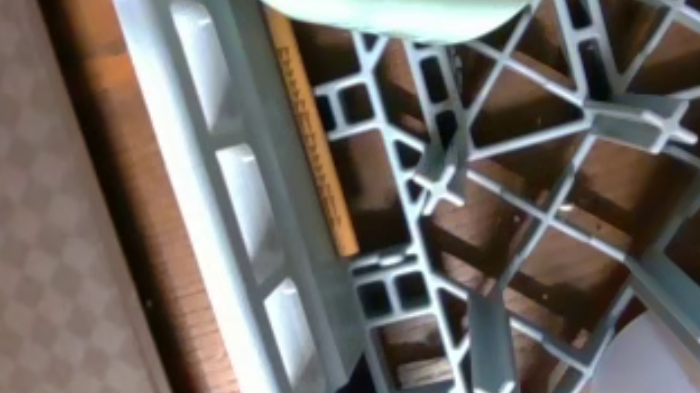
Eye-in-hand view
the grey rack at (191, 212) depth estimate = 17 cm.
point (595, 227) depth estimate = 26 cm.
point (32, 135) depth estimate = 28 cm.
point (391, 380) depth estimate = 27 cm.
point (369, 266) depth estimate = 26 cm.
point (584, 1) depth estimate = 23 cm.
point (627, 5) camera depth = 24 cm.
